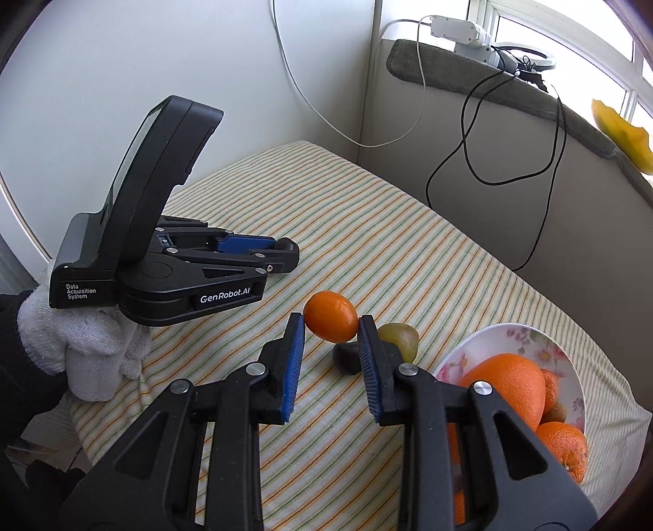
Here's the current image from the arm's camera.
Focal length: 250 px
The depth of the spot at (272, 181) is 30.0 centimeters.
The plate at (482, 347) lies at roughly 14.4 centimeters from the camera.
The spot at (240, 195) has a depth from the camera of 28.1 centimeters.
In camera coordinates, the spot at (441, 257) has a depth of 23.0 centimeters.
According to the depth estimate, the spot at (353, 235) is 24.5 centimeters from the camera.
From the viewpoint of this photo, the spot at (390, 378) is 7.5 centimeters away.
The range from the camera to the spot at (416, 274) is 21.6 centimeters.
